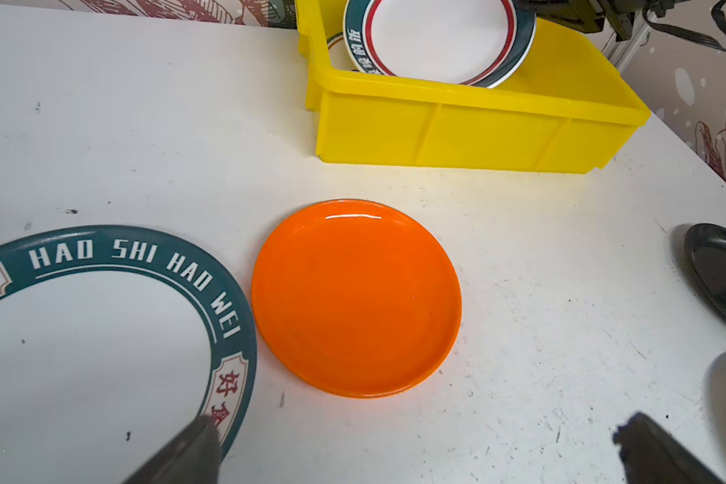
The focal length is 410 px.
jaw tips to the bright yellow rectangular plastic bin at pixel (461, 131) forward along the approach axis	323 millimetres.
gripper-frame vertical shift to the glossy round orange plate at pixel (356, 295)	Down: 107 millimetres.
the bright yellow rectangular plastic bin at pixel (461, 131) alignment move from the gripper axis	Right: 43 millimetres, down: 36 millimetres.
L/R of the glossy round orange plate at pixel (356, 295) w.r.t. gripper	Left.
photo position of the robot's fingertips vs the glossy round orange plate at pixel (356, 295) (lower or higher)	Lower.
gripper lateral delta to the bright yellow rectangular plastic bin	Right: 43 millimetres.
